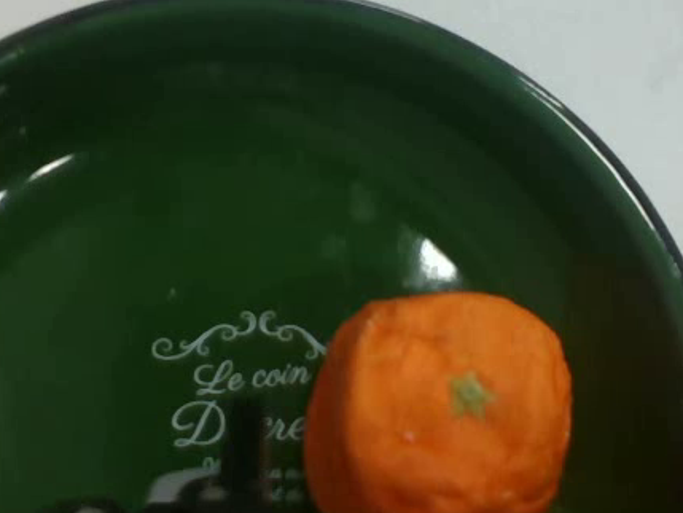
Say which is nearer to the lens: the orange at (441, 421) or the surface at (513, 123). orange at (441, 421)
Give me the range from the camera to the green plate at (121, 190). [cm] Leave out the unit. 25.9
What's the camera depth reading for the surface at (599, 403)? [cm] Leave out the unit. 24.1
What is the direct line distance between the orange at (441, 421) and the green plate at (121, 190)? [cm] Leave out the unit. 11.4
